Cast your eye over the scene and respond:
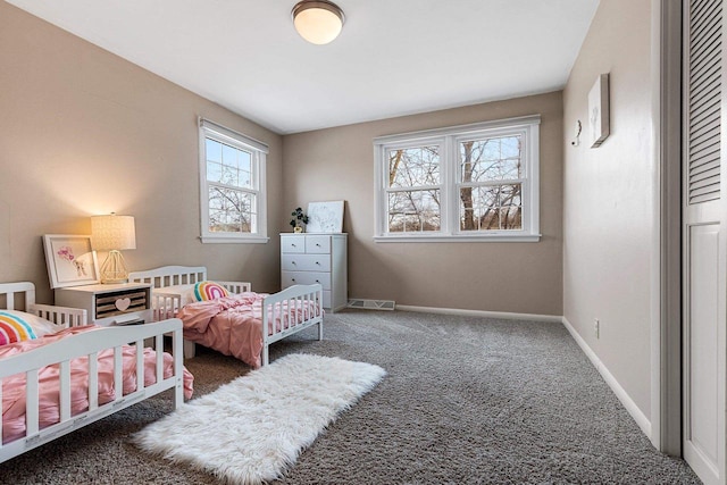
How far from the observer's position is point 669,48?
138cm

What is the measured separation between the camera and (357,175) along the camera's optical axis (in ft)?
15.0

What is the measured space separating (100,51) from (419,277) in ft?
12.3

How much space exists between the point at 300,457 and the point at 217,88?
11.3 feet

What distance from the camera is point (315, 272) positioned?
4293mm

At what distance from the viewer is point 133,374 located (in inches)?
62.0

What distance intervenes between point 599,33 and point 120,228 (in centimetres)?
365

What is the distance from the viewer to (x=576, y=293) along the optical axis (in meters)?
3.00

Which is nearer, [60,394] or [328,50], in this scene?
[60,394]

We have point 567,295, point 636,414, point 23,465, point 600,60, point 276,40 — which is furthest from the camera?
point 567,295

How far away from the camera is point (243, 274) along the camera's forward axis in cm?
422

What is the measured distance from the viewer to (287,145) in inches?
196

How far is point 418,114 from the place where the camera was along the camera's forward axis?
4.25m

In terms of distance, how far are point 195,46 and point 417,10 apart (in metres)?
1.75

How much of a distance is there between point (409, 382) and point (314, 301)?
1222 millimetres

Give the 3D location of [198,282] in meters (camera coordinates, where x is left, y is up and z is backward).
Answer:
(1.60, -0.38, -3.30)

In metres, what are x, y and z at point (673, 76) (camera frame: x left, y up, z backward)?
(-1.25, 0.67, -1.38)

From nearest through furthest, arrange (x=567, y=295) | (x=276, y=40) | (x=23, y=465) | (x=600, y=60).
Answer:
1. (x=23, y=465)
2. (x=600, y=60)
3. (x=276, y=40)
4. (x=567, y=295)

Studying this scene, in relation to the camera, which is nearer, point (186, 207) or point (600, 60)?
point (600, 60)

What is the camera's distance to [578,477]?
128 centimetres

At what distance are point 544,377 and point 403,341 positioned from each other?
116 cm

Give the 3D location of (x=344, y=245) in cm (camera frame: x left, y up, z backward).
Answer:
(25, -5, -456)
